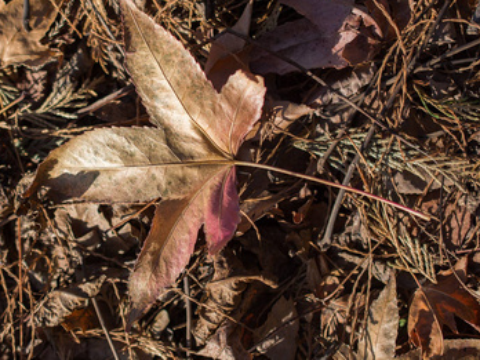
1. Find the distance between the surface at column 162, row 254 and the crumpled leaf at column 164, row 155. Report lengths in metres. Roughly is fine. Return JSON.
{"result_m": 0.04}
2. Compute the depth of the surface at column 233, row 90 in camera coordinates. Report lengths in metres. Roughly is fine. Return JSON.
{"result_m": 0.26}
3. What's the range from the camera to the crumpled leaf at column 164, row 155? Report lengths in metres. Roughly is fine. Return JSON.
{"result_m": 0.26}
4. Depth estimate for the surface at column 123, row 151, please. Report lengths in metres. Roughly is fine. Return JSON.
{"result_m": 0.26}
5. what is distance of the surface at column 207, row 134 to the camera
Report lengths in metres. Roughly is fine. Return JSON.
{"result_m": 0.27}
